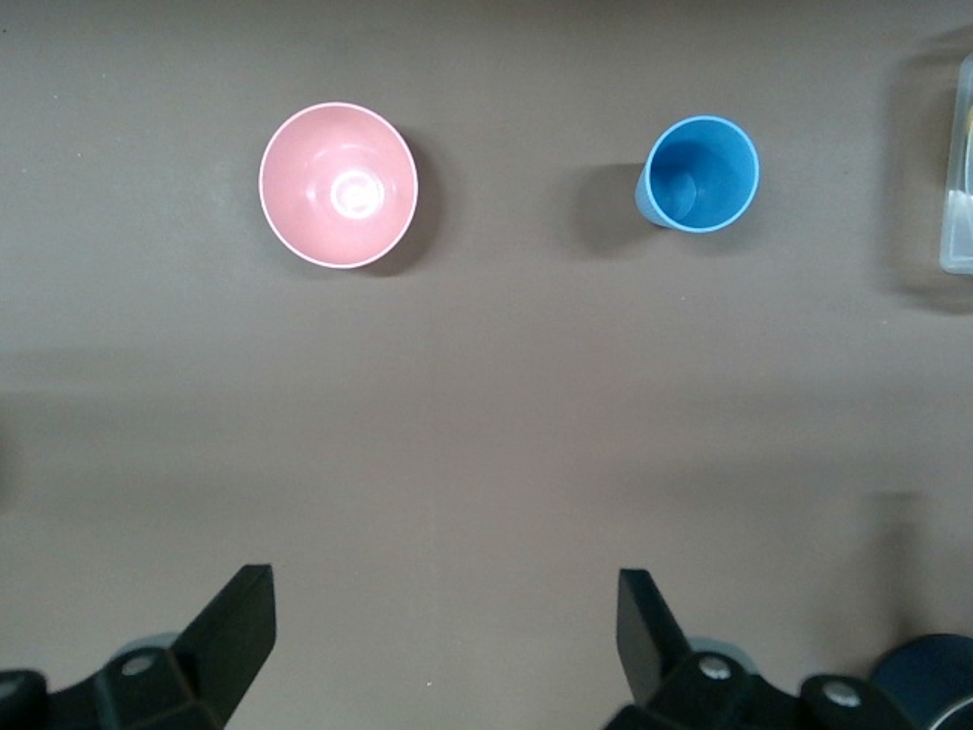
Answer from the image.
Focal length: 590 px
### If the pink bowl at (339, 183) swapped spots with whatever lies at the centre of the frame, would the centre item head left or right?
left

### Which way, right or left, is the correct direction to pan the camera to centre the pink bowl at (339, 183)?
left

